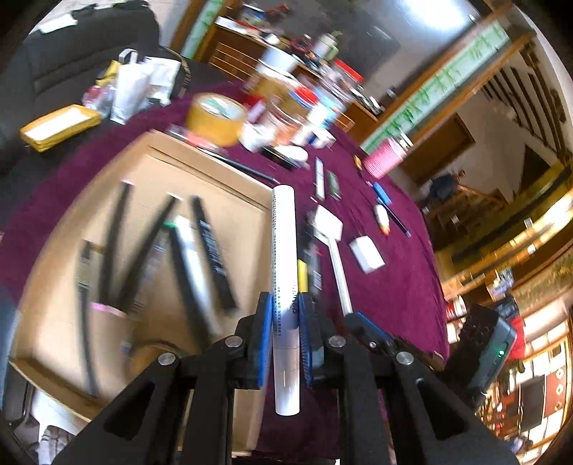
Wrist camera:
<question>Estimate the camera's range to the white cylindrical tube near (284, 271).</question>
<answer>Roughly 12.0 centimetres.</answer>
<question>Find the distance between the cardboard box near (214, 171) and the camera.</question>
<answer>Roughly 26.9 centimetres.</answer>
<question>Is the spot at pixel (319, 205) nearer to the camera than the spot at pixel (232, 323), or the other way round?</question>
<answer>The spot at pixel (232, 323).</answer>
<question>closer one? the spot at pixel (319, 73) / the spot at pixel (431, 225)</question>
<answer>The spot at pixel (319, 73).</answer>
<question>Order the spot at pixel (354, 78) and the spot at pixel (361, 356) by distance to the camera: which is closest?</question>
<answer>The spot at pixel (361, 356).</answer>
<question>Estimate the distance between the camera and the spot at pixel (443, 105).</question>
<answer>Roughly 93.9 centimetres.</answer>
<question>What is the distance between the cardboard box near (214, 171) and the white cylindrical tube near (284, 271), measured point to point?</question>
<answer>Roughly 20.5 centimetres.</answer>
